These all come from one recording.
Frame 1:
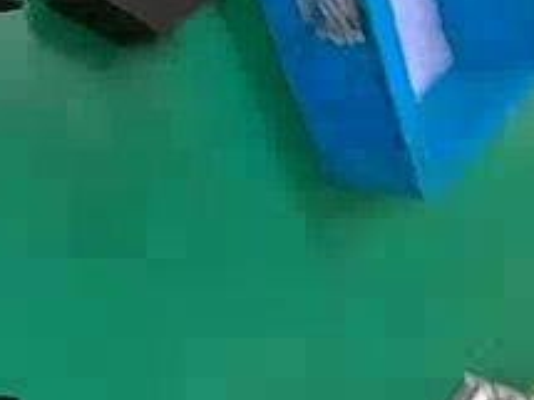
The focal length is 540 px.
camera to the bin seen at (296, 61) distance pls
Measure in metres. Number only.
0.402
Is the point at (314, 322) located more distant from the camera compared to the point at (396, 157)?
yep
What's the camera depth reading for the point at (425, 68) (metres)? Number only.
0.515
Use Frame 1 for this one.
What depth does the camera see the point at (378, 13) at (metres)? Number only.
0.324
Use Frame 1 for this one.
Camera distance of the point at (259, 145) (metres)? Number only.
0.410
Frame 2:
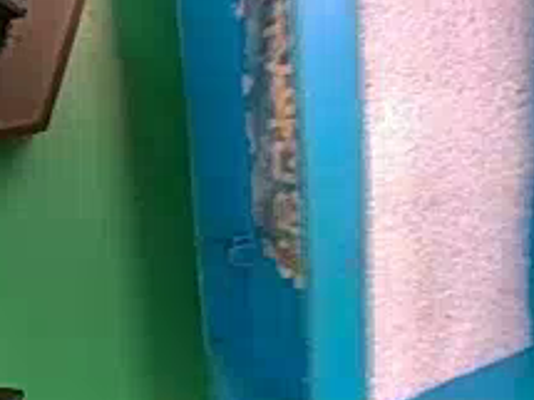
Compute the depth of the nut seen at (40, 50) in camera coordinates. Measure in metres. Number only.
0.162
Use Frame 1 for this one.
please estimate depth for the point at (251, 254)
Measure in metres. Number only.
0.416
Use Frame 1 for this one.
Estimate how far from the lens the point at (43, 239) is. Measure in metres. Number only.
0.314
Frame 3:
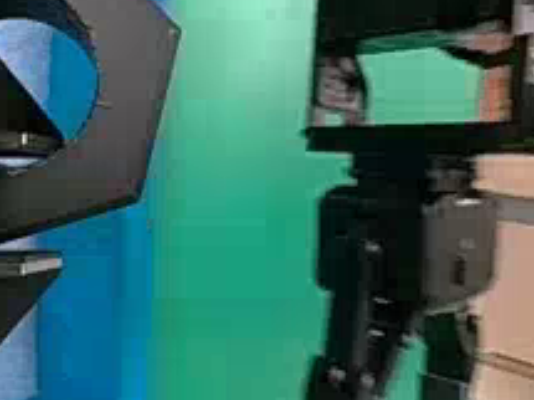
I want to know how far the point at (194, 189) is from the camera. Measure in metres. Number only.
0.482
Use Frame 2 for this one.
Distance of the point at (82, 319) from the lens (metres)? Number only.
0.227
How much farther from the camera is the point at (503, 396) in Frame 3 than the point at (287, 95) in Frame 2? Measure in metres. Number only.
1.960
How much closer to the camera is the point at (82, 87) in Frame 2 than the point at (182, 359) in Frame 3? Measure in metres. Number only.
0.279
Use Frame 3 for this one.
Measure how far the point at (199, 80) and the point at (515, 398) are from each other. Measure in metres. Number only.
2.149
